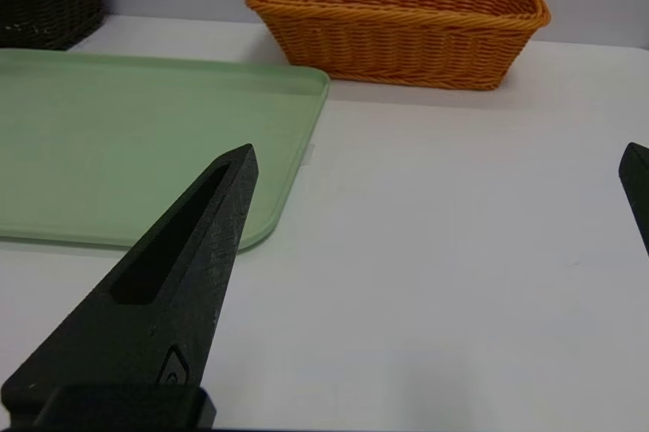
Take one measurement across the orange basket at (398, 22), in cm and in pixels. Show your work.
Actual size: about 25.8 cm
Edge pixels: (259, 15), (535, 32)
Size in pixels = sqrt((535 - 259)^2 + (32 - 15)^2) = 277 px
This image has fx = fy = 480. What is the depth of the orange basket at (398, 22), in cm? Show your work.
Depth = focal length * actual size / size in pixels = 480 * 25.8 / 277 = 44.7 cm
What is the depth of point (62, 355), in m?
0.06
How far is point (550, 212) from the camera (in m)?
0.35
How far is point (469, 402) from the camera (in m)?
0.23
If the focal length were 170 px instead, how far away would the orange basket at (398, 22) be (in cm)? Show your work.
Depth = focal length * actual size / size in pixels = 170 * 25.8 / 277 = 15.8 cm
